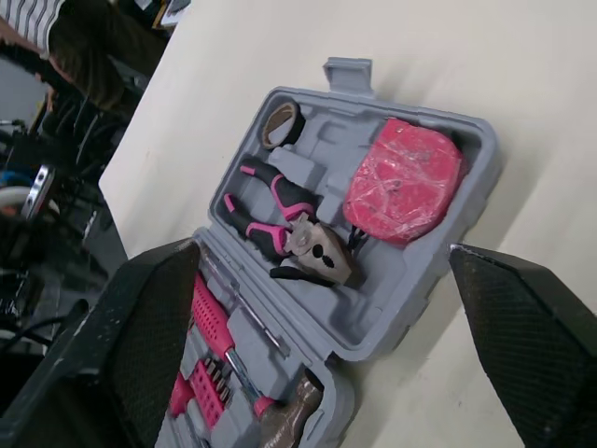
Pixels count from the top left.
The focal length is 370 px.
I'm wondering how far the surface at (537, 157) is from the surface at (353, 202). 0.082m
Compared with the surface at (377, 110), is the surface at (510, 345) closer to the camera? Yes
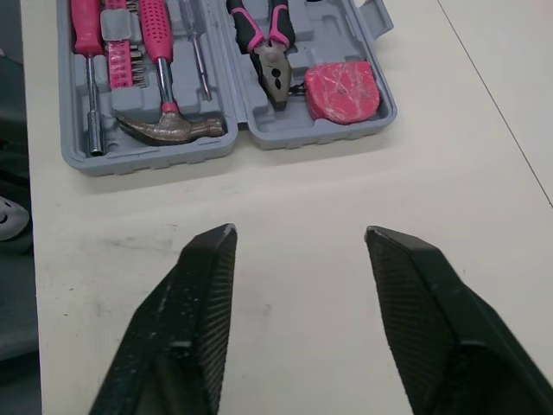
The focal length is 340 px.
I'm wondering how far the surface at (213, 266) is from the surface at (26, 74). 0.294m
Compared with the surface at (519, 56), is the surface at (214, 95) closer to the camera? Yes
